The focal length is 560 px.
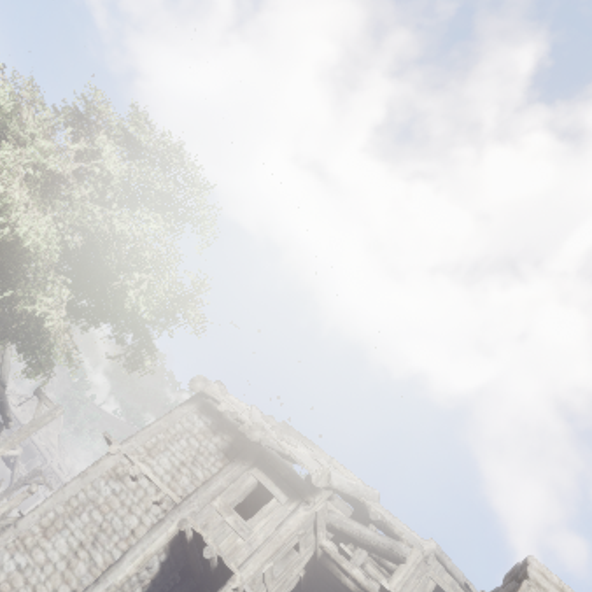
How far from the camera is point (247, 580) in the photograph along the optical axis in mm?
14398

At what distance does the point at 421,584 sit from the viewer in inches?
734

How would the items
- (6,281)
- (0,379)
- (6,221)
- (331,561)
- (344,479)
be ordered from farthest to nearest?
(0,379), (331,561), (344,479), (6,281), (6,221)

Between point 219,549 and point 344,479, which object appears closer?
point 219,549

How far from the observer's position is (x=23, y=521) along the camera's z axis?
49.7 feet

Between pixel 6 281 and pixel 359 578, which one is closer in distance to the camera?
pixel 6 281

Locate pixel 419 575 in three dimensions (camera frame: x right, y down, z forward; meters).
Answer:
(4.05, 8.83, 18.66)

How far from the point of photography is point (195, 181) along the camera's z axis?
61.9 ft

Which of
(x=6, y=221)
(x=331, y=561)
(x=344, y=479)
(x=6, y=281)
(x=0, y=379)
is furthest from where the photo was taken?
(x=0, y=379)

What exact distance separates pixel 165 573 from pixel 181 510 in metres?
2.00

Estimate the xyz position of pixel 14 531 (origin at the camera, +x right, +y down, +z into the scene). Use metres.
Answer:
(-6.78, 5.64, 14.97)

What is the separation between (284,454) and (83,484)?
539 cm

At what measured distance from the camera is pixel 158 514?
50.4 ft

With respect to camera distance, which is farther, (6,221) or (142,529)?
(142,529)

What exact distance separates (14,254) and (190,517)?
8088mm

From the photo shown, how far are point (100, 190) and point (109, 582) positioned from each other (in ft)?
37.1

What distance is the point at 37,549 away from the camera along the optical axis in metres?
14.7

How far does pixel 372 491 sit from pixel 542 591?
12030mm

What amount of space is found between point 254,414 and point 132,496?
13.8 ft

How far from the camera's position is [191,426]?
17.4 m

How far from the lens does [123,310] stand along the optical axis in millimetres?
19188

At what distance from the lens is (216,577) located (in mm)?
15320

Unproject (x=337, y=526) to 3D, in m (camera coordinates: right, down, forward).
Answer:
(1.33, 6.81, 17.57)
